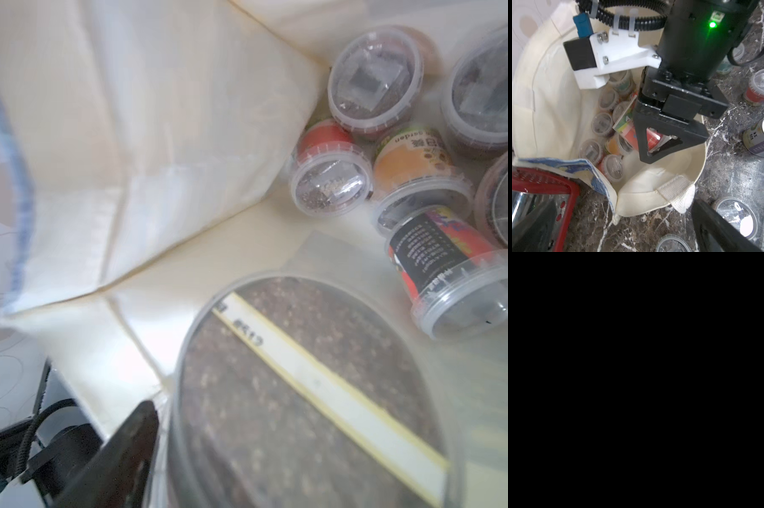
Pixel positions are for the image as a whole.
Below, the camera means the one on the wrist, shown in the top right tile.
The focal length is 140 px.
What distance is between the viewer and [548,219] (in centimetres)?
8.1

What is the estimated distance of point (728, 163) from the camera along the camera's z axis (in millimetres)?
373

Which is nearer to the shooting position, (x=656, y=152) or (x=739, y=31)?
(x=739, y=31)

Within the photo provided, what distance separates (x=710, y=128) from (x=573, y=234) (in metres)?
0.469

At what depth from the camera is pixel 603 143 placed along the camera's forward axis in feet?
1.327

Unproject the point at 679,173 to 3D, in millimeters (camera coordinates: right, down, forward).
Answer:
(59, 63, 208)

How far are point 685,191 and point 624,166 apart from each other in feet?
0.752

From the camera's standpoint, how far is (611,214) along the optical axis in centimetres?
37.9

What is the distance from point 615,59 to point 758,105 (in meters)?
0.436

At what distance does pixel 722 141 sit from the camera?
393 mm

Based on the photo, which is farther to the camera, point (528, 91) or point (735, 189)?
point (735, 189)

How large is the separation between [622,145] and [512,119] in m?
0.239

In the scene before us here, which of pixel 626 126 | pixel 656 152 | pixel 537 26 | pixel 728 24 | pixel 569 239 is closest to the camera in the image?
pixel 728 24

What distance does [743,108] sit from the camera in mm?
412

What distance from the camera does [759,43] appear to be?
0.471m

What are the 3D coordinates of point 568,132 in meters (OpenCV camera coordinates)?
(-0.154, 0.014, 0.297)

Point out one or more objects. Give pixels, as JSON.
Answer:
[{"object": "red label", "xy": [651, 137]}]

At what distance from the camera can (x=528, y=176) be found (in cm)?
32.4
